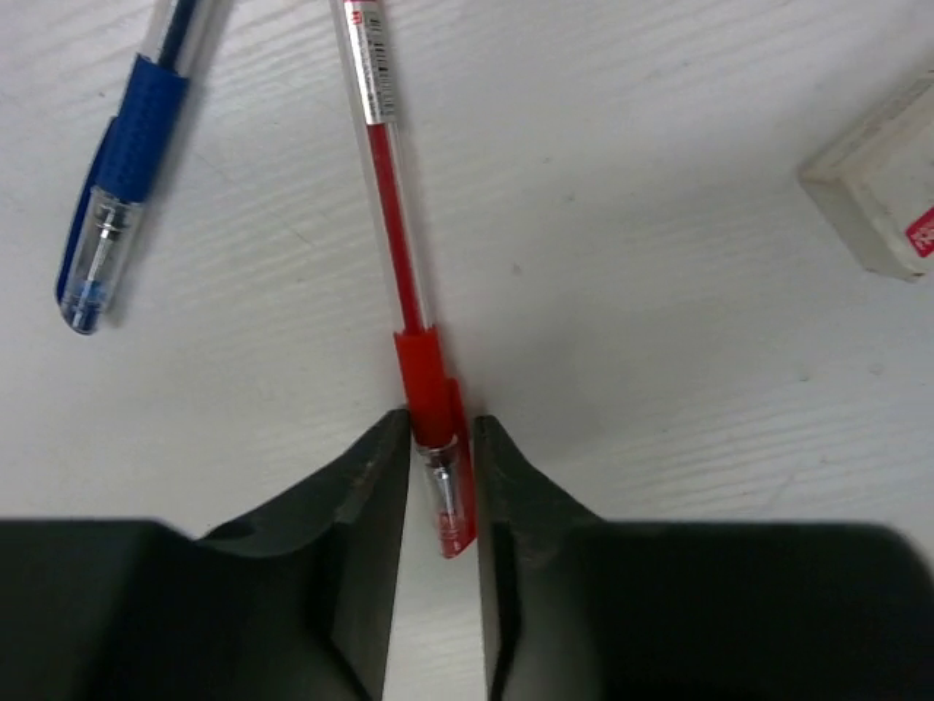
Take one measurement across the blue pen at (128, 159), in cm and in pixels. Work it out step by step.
Actual size ≈ 1.4 cm
Edge pixels: (99, 149), (158, 170)
Apparent size = √((158 − 99)² + (170 − 149)²) = 63 px
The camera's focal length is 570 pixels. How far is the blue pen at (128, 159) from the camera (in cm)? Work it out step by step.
Depth = focal length × actual size / apparent size = 570 × 1.4 / 63 = 12.7 cm
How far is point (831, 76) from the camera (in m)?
0.12
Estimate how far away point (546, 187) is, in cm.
12.7
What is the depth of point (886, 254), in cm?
11.8
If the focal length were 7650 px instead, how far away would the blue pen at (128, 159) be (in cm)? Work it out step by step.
Depth = focal length × actual size / apparent size = 7650 × 1.4 / 63 = 170.0 cm
